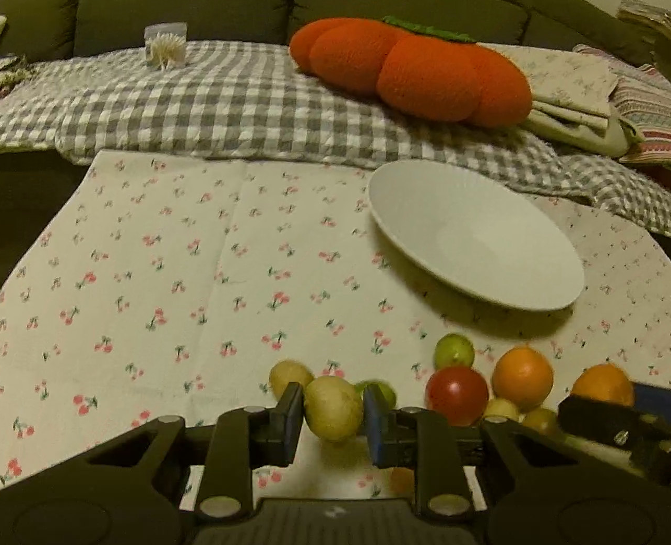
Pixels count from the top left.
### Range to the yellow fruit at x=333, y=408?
About 0.135m.

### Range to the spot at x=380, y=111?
About 0.458m.

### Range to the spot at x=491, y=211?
About 0.382m.

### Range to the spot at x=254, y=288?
About 0.278m.

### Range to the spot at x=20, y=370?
About 0.187m.

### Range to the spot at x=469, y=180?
About 0.395m.

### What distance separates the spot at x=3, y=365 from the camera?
About 0.185m.

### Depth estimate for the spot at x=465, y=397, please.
About 0.198m.

